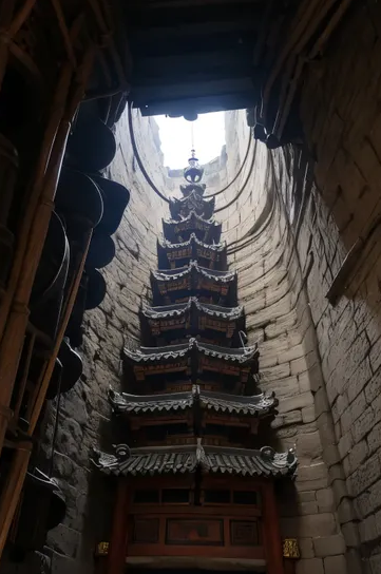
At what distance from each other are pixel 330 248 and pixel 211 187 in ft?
29.2

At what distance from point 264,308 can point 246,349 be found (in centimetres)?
117

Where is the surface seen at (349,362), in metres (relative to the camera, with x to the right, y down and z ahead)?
(1.63, 0.78, 4.70)

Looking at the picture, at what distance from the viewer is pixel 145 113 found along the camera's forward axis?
6235mm

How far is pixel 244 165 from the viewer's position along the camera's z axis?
11760mm

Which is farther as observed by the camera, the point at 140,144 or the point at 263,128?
the point at 140,144

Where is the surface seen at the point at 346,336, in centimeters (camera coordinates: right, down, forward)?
(162, 51, 476)

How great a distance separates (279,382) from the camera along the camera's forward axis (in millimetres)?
6964

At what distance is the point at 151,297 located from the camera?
9191 millimetres

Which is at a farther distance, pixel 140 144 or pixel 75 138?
pixel 140 144

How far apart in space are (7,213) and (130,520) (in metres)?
4.16

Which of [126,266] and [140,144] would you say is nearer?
[126,266]

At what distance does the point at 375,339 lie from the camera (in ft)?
13.0

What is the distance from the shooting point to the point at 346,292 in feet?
15.2

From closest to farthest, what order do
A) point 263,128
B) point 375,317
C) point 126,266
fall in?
1. point 375,317
2. point 263,128
3. point 126,266

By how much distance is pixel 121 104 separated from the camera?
6147 millimetres

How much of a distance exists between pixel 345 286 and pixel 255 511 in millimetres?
2971

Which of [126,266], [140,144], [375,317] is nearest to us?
[375,317]

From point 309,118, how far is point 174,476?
14.6 feet

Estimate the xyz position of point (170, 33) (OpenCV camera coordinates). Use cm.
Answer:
(-23, -288, 533)

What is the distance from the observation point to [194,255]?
9696mm

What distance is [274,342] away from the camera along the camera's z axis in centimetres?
754

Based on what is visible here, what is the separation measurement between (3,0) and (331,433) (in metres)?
5.47
